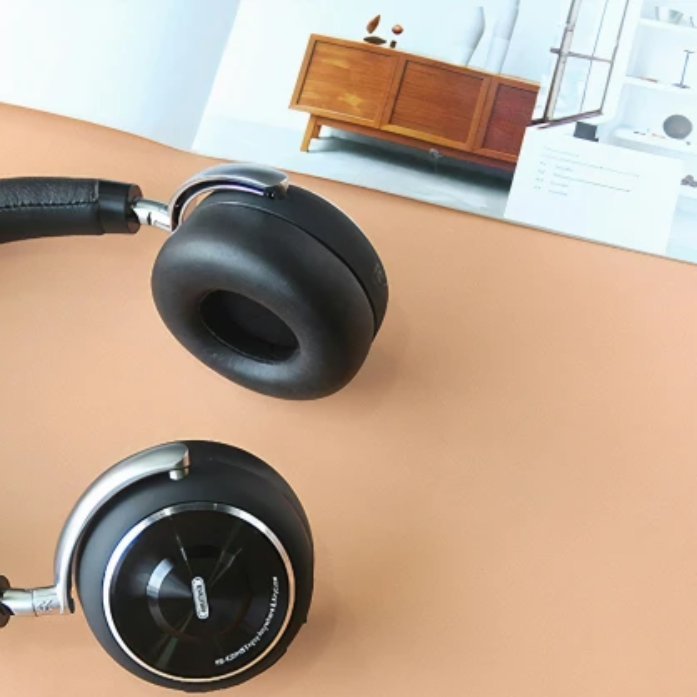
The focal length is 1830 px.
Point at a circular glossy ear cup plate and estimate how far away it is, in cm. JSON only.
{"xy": [210, 549], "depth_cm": 50.4}
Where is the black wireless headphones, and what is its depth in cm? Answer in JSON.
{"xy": [150, 511], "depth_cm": 50.1}
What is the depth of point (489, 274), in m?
0.602
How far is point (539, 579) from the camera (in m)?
0.558
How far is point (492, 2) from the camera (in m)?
0.631
